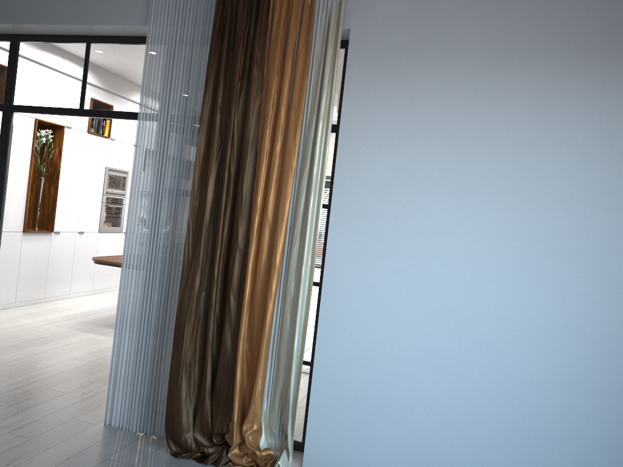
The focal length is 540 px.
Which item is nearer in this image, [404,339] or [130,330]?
[404,339]

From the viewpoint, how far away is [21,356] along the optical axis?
16.0 feet

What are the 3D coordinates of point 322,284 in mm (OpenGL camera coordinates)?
(69, -396, -3294)

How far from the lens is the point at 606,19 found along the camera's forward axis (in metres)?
2.91

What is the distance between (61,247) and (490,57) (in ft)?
21.0

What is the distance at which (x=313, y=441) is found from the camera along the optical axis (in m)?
3.28

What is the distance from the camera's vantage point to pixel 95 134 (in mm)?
7827

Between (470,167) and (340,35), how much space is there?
1112mm

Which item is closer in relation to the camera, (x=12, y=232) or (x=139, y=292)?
(x=139, y=292)

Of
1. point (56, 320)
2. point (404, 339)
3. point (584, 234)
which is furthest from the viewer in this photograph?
point (56, 320)

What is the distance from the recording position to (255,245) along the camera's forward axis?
131 inches

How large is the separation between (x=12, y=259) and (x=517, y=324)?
606cm

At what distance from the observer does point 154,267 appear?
3.54 meters

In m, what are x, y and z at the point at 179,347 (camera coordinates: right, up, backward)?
(-0.81, -0.78, -3.29)

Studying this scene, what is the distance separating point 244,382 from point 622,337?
2138 millimetres

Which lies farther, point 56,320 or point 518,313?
point 56,320

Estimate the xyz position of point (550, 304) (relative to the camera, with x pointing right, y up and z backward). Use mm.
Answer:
(1307, -469, -2952)

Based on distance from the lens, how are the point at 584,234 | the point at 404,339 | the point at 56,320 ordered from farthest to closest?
1. the point at 56,320
2. the point at 404,339
3. the point at 584,234

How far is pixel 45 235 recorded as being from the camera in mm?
7154

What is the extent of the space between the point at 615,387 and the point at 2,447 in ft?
11.3

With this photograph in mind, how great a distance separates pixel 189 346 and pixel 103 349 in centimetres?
251

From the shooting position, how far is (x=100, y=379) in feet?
14.7

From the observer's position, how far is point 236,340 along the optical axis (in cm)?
332
